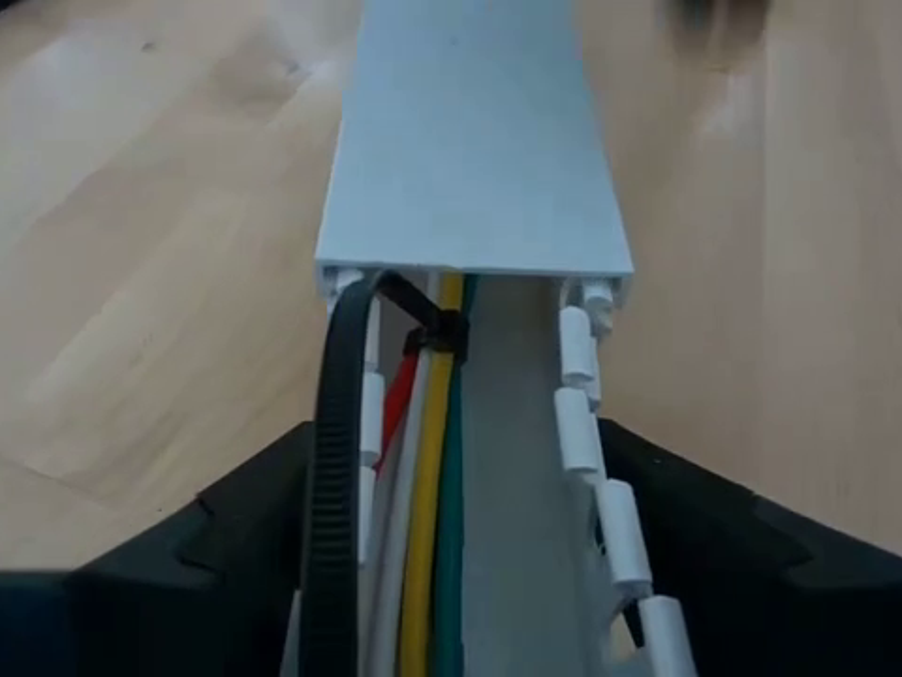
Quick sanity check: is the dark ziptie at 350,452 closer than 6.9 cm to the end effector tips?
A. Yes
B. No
A
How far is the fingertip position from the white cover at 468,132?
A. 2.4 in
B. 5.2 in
A
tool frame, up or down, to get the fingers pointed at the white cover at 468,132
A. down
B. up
B
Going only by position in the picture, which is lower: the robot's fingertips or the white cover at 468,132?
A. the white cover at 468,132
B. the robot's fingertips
B
